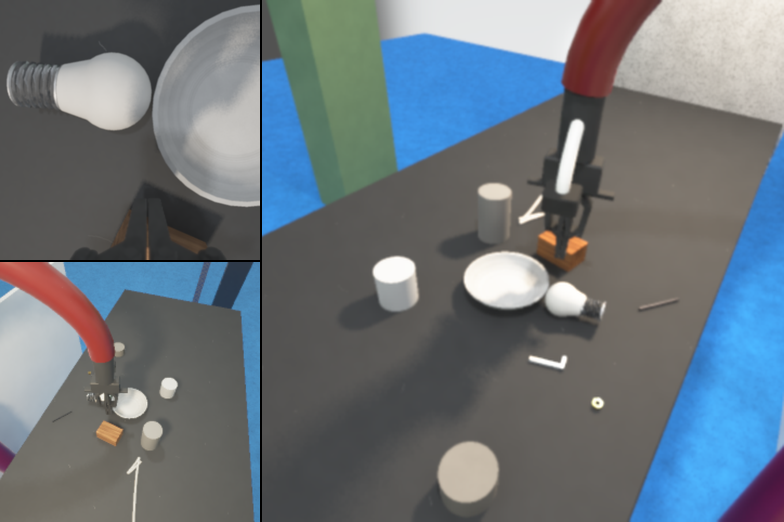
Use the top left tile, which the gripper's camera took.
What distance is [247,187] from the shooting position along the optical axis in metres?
0.139

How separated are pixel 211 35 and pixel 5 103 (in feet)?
0.449

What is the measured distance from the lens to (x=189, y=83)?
14.0 cm

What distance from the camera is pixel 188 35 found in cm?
11.9

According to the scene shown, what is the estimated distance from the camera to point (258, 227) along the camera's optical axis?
16.0 cm

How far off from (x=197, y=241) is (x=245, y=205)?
0.049m

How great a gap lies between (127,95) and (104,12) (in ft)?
0.219

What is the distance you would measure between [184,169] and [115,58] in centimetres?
7.6

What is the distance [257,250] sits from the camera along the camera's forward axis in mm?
163

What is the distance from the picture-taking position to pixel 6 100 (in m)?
0.156

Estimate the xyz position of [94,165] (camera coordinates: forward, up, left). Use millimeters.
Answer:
(160, -25, 25)

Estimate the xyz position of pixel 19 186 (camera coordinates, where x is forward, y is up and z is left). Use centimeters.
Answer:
(16.6, -4.0, 7.8)

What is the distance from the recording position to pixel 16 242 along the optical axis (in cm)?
17.4

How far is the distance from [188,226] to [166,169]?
47mm

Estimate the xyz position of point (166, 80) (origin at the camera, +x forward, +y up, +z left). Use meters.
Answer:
(0.126, 0.028, -0.021)

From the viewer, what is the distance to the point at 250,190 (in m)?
0.138

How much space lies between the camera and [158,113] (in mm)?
128
